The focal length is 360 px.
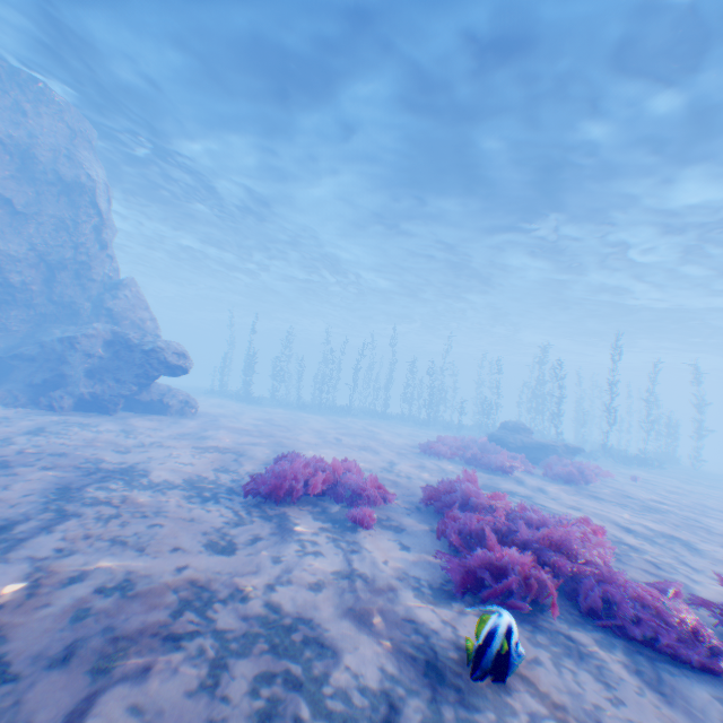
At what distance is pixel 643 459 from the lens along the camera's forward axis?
2150cm

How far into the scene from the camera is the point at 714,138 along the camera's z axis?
12844mm

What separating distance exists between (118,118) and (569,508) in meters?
22.9

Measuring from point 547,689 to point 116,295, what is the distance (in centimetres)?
1915

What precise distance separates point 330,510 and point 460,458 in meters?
8.77

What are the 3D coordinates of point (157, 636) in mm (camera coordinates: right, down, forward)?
(-1565, 2112, 2775)

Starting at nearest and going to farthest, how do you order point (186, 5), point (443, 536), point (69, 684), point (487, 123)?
1. point (69, 684)
2. point (443, 536)
3. point (186, 5)
4. point (487, 123)

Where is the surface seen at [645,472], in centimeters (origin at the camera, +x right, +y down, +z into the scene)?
(1483, 581, 1888)

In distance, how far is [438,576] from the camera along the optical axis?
14.2 ft

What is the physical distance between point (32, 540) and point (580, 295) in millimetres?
35304

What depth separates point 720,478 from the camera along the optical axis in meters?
21.6

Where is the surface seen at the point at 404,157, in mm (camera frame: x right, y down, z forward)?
(1951, -9148, 16219)

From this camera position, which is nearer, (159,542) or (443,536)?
(159,542)

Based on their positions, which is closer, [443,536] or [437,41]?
[443,536]

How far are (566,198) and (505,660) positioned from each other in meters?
19.9

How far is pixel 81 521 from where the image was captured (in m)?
4.49

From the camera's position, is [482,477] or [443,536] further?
[482,477]

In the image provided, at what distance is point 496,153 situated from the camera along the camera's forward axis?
15125 millimetres

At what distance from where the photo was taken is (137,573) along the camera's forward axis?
11.7ft

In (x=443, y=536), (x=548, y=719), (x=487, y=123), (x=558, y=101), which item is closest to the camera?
(x=548, y=719)

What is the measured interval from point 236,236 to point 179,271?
1707cm

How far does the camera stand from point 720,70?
34.4ft

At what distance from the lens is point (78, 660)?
8.20ft
